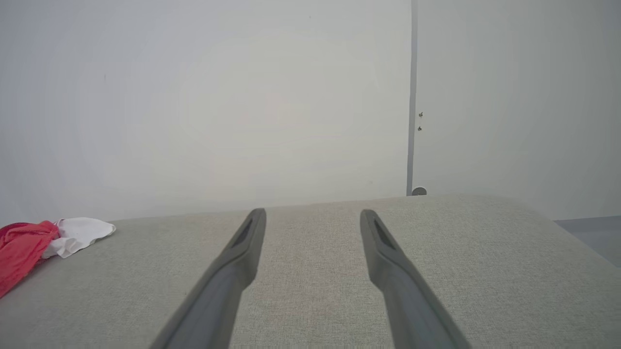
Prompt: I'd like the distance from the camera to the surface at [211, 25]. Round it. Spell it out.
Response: Fifty-five centimetres

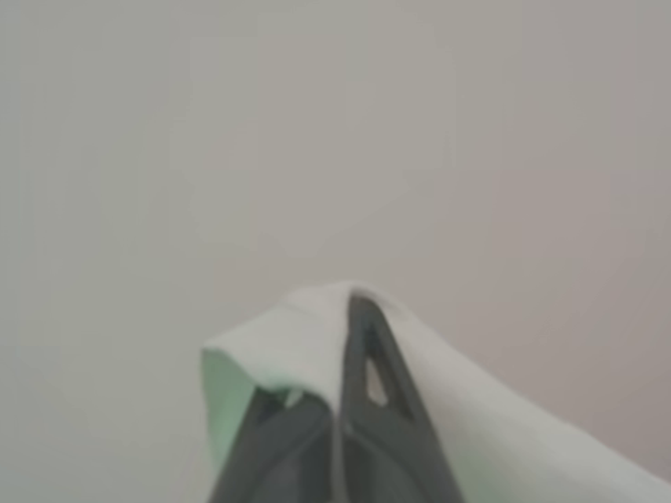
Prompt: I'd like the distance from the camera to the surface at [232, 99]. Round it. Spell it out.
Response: Thirty-four centimetres

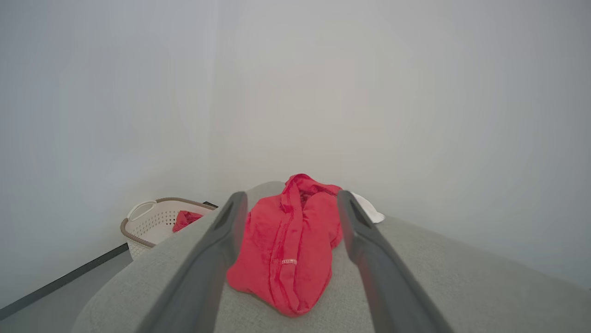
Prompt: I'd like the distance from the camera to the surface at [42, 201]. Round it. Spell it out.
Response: Forty-nine centimetres

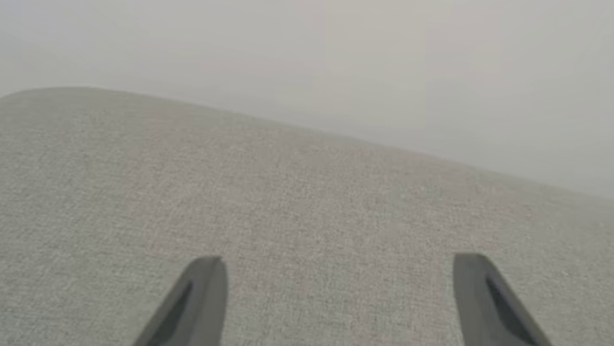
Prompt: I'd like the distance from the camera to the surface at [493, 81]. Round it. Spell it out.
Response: Sixty-six centimetres

